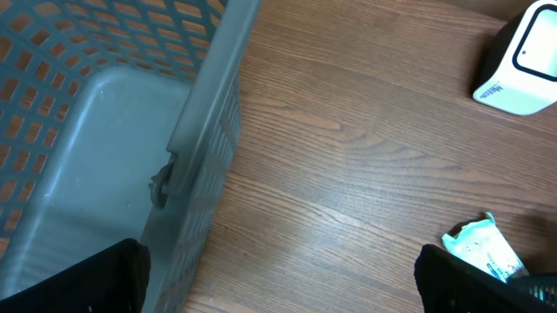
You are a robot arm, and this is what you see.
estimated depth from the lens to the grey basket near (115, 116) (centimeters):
39.5
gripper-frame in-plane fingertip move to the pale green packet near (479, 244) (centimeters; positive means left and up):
-26.8, -19.9
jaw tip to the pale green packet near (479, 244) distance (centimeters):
39.8
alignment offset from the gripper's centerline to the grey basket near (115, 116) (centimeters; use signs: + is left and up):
23.1, -4.9
